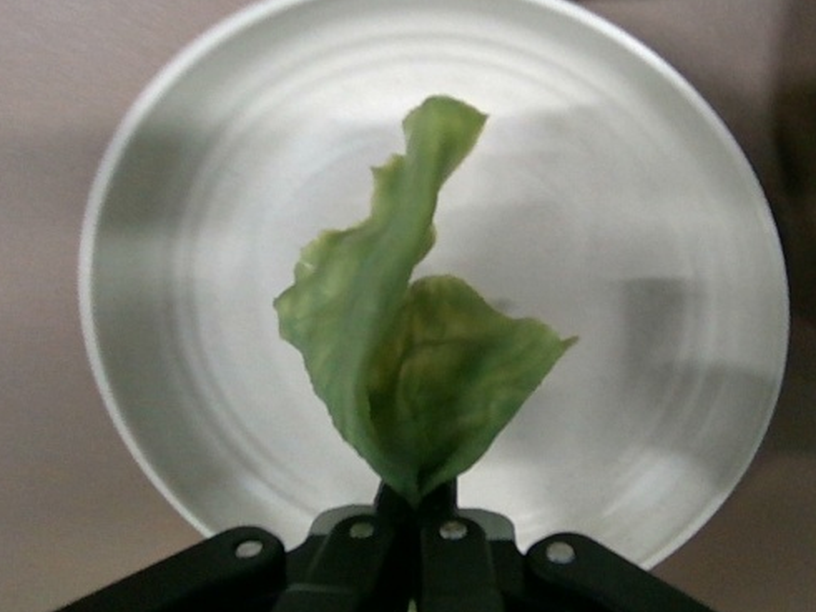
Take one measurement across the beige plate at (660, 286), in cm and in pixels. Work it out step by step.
Real size ≈ 19.0 cm
Edge pixels: (81, 238), (786, 287)
Apparent size = sqrt((786 - 81)^2 + (287 - 238)^2) = 707 px
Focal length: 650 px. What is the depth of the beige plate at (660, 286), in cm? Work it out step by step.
Distance from the camera = focal length * real size / apparent size = 650 * 19.0 / 707 = 17.5 cm
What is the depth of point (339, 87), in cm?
17.9
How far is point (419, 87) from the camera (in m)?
0.178
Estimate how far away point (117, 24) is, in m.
0.186
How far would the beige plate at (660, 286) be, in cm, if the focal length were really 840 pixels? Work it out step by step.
Distance from the camera = focal length * real size / apparent size = 840 * 19.0 / 707 = 22.6 cm
